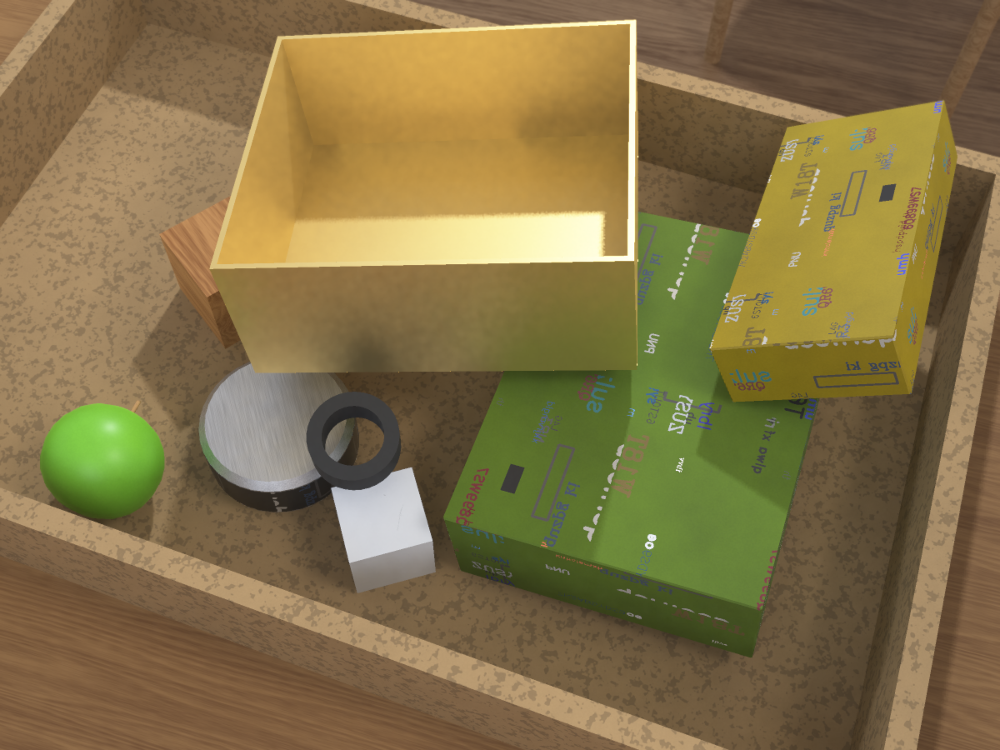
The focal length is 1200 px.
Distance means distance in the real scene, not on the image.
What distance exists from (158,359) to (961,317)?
0.462m

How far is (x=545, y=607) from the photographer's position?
0.636 meters

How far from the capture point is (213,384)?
2.309 ft

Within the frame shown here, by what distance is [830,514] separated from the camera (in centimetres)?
66.5

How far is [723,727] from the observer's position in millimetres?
605

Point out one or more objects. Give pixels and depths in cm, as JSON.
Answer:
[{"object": "box", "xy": [840, 259], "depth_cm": 59.4}]

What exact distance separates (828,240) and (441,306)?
20.1cm

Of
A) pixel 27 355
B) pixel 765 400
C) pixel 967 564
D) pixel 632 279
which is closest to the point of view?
pixel 632 279

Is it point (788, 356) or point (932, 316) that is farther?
point (932, 316)

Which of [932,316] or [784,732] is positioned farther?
[932,316]

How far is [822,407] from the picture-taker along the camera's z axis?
70.0 cm

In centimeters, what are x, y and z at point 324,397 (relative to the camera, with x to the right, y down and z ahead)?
(-9.7, 1.2, 66.0)

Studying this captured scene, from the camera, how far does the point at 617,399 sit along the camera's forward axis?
0.619 meters

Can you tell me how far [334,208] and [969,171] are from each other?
37.2 centimetres

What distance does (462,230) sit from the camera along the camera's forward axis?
2.221ft

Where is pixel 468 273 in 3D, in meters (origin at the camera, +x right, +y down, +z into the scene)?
(-0.015, -0.047, 0.559)

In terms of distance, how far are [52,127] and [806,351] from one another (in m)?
0.510

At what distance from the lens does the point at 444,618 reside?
63.3 centimetres
